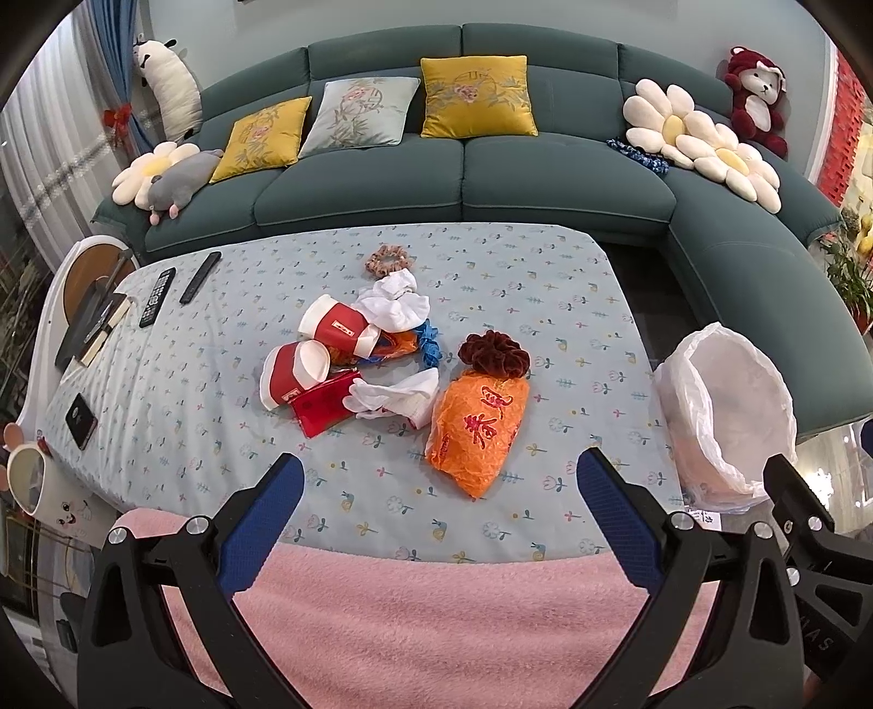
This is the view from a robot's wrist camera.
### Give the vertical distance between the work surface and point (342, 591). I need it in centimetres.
It's 2.3 centimetres up.

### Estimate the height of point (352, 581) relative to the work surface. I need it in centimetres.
It's 2.1 centimetres up.

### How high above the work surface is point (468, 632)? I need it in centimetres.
It's 3.4 centimetres up.

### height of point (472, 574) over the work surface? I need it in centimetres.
It's 1.9 centimetres up.

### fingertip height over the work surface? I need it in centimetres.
I'd estimate 20.4 centimetres.

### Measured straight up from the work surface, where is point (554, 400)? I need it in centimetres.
Its height is 0.0 centimetres.

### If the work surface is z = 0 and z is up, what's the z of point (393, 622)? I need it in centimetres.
It's 3.0 centimetres up.

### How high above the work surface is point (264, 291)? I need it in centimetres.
Its height is 0.0 centimetres.

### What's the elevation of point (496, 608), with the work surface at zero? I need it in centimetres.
Its height is 3.2 centimetres.

